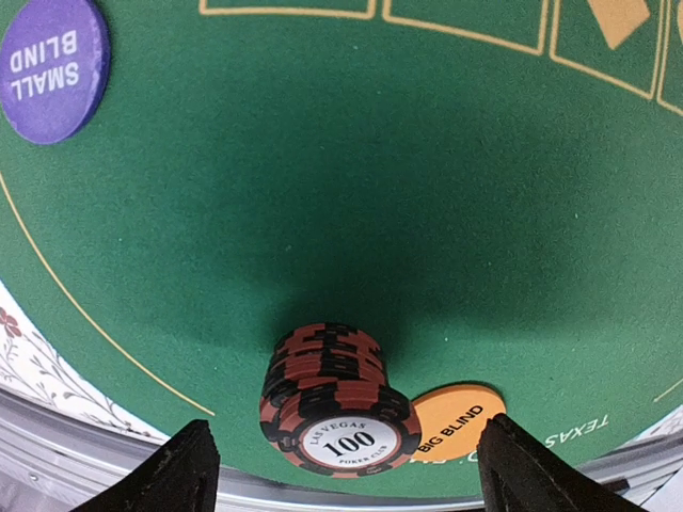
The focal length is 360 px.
Input: Swiping on a touchscreen showing this image from the purple disc near (56, 52) straight over to the orange button near (454, 413), would the swipe go right or left?
Output: right
Input: In top-left-origin pixel coordinates, is the y of the purple disc near (56, 52) minus the y of the orange button near (454, 413) negative or positive?
Output: negative
Input: If a sonar at the camera pinged, whose echo would come back last, the orange button near (454, 413) or the purple disc near (56, 52)?
Output: the orange button
Input: To slide the purple disc near (56, 52) until it touches the orange button near (454, 413), which way, left or right, must the purple disc near (56, 52) be pushed as seen in the image?
Output: right
